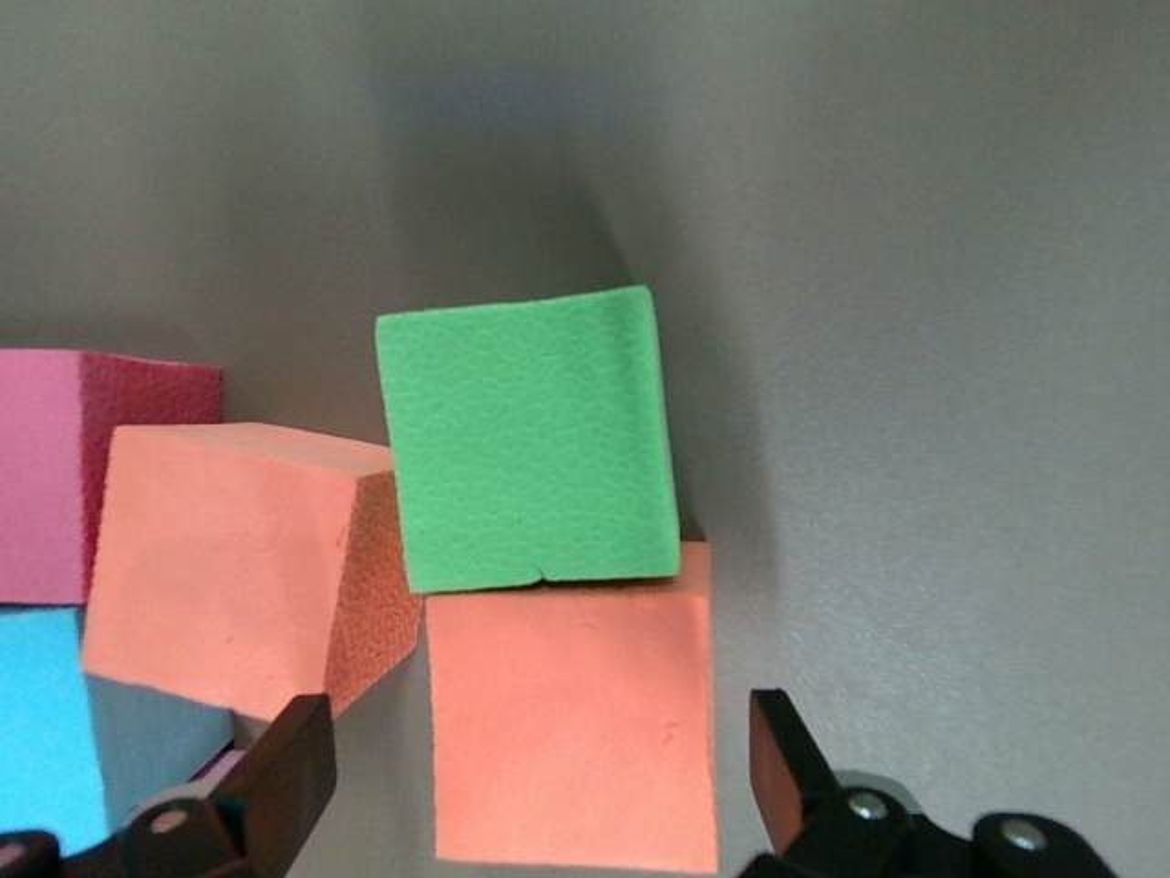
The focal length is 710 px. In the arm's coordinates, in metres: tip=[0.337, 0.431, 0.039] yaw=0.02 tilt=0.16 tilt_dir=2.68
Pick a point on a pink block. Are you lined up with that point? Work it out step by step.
Pink block: pixel (571, 694)
Going straight down, the gripper lands at: (542, 699)
Error right in the picture ≈ 0.009 m
Error up in the picture ≈ 0.008 m
Picture right, in the arm's axes = (cos(yaw), sin(yaw)) = (cos(0.02), sin(0.02)) = (1.000, 0.020)
Picture up, in the arm's axes = (-sin(yaw), cos(yaw)) = (-0.020, 1.000)
Move = error right × picture right + error up × picture up = 0.009 × (1.000, 0.020) + 0.008 × (-0.020, 1.000) = (0.009, 0.008) m
Goal = tip + move = (0.337, 0.431) + (0.009, 0.008) = (0.346, 0.439) m
Distance to move = √(0.009² + 0.008²) = 0.012 m
Lined up (within 0.02 m)? 0.012 < 0.02, so yes
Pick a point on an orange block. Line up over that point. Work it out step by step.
Orange block: pixel (249, 577)
Going straight down, the gripper lands at: (542, 699)
Error right in the picture ≈ -0.060 m
Error up in the picture ≈ 0.032 m
Picture right, in the arm's axes = (cos(yaw), sin(yaw)) = (cos(0.02), sin(0.02)) = (1.000, 0.020)
Picture up, in the arm's axes = (-sin(yaw), cos(yaw)) = (-0.020, 1.000)
Move = error right × picture right + error up × picture up = -0.060 × (1.000, 0.020) + 0.032 × (-0.020, 1.000) = (-0.061, 0.031) m
Goal = tip + move = (0.337, 0.431) + (-0.061, 0.031) = (0.276, 0.462) m
Distance to move = √((-0.061)² + 0.031²) = 0.068 m
Already lined up (within 0.02 m)? 0.068 ≥ 0.02, so no
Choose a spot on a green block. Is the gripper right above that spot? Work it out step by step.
Green block: pixel (525, 410)
Going straight down, the gripper lands at: (542, 699)
Error right in the picture ≈ 0.001 m
Error up in the picture ≈ 0.067 m
Picture right, in the arm's axes = (cos(yaw), sin(yaw)) = (cos(0.02), sin(0.02)) = (1.000, 0.020)
Picture up, in the arm's axes = (-sin(yaw), cos(yaw)) = (-0.020, 1.000)
Move = error right × picture right + error up × picture up = 0.001 × (1.000, 0.020) + 0.067 × (-0.020, 1.000) = (0.000, 0.067) m
Goal = tip + move = (0.337, 0.431) + (0.000, 0.067) = (0.337, 0.498) m
Distance to move = √(0.000² + 0.067²) = 0.067 m
Lined up (within 0.02 m)? 0.067 ≥ 0.02, so no
